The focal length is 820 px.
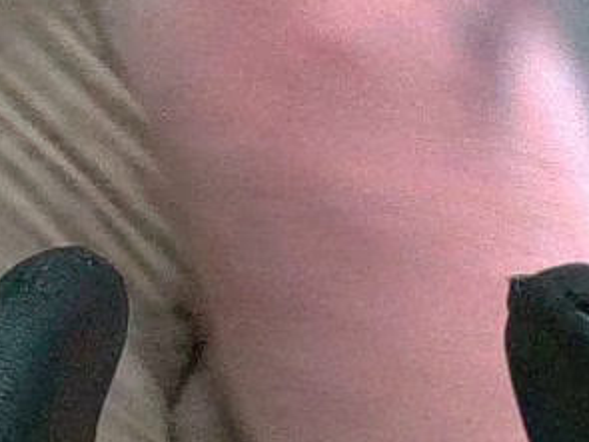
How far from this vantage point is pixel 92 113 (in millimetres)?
605

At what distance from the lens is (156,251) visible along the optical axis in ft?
2.043

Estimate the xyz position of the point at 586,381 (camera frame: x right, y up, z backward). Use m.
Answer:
(0.028, -0.016, -0.081)

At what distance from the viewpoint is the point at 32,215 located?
528mm

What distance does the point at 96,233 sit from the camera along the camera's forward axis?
0.572 meters

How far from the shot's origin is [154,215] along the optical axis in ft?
2.059

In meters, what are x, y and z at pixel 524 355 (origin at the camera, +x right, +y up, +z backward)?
(0.027, -0.016, -0.099)

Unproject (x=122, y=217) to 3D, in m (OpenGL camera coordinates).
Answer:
(-0.128, 0.003, -0.598)

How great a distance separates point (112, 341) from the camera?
99 millimetres

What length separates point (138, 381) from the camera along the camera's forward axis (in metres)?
0.563

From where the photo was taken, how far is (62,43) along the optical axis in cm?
60.6

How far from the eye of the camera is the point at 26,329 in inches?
2.96

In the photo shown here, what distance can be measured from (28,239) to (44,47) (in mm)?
162
